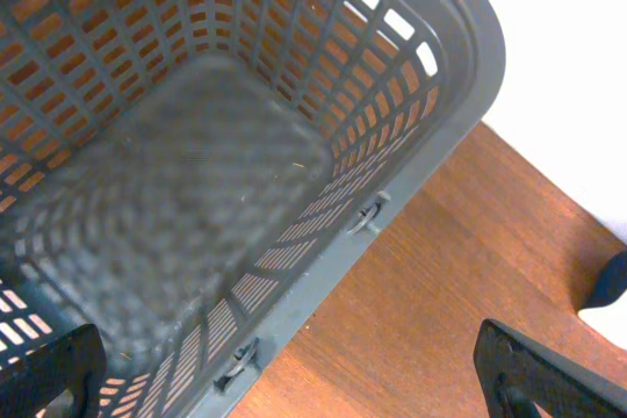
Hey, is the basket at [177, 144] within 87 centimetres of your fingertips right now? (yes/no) Yes
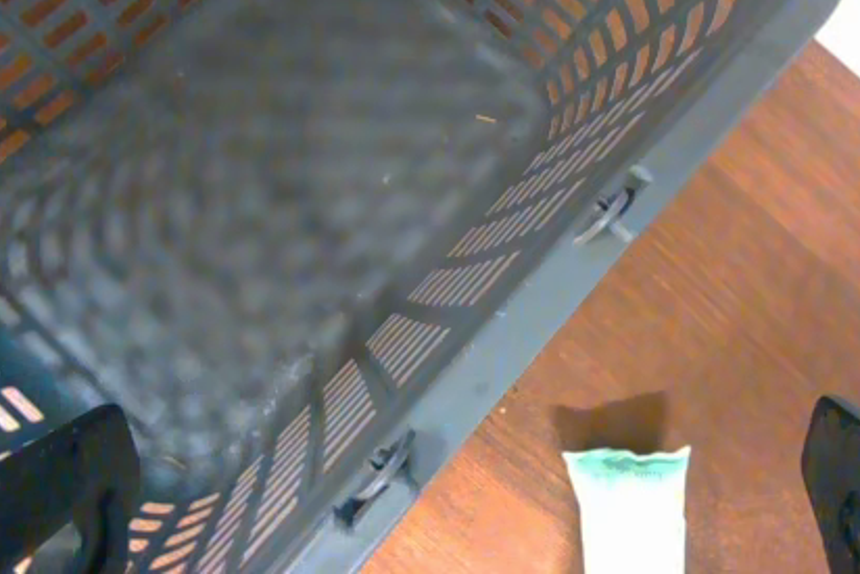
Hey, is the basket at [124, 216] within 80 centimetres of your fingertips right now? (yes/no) Yes
